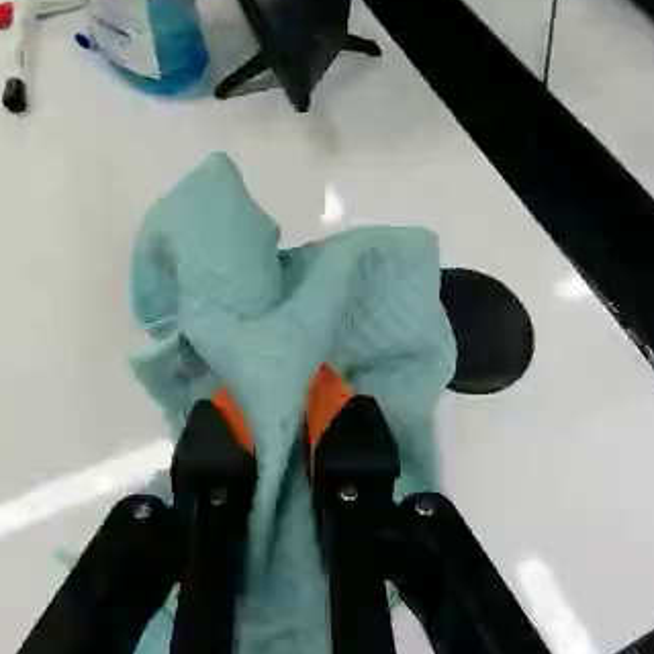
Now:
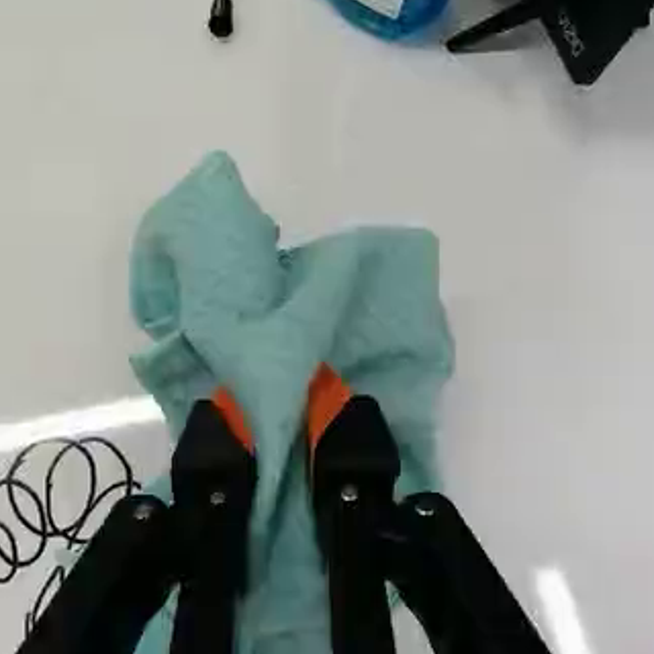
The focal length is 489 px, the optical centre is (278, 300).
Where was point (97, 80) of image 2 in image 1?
out of view
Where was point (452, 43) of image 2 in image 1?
[218, 92]
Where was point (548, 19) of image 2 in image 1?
[273, 63]
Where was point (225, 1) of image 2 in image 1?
[18, 82]
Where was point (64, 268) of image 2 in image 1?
out of view
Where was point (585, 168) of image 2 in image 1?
[330, 179]
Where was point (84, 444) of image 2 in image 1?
out of view
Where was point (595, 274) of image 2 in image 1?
hidden
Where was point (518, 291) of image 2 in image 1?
hidden
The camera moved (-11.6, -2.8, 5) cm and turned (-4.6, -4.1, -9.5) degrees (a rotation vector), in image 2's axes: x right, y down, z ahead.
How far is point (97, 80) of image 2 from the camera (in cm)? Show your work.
Same point in image 1: out of view, so can't triangulate
Depth ≈ 34.6 cm
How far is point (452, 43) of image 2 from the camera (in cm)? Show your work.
Same point in image 1: (218, 92)
Lens distortion: small
Corrected for the turn = (218, 92) rotated by (4.6, 4.1, 9.5) degrees = (291, 40)
Parallax in x = 291 - 452 = -161 px
Pixels from centre = 291 - 278 = 13 px
Depth = (focal length × move right - pixels from centre × move ahead) / parallax = (489 × (-11.6) - 13 × 5) / (-161) = (-5672.4 - 65) / (-161) = -5737.4 / (-161) = 35.6 cm
